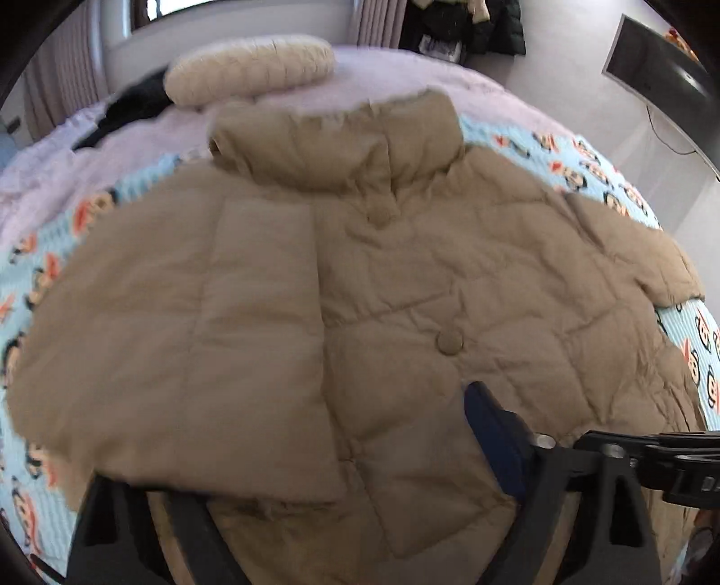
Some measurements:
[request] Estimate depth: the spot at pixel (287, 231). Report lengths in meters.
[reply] 0.149 m.
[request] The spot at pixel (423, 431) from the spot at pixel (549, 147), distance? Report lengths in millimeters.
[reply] 536 mm.
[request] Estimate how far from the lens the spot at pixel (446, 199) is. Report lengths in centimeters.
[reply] 20.0 cm.
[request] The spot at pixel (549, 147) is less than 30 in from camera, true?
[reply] Yes.
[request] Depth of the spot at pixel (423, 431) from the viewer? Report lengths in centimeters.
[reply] 11.2 cm.
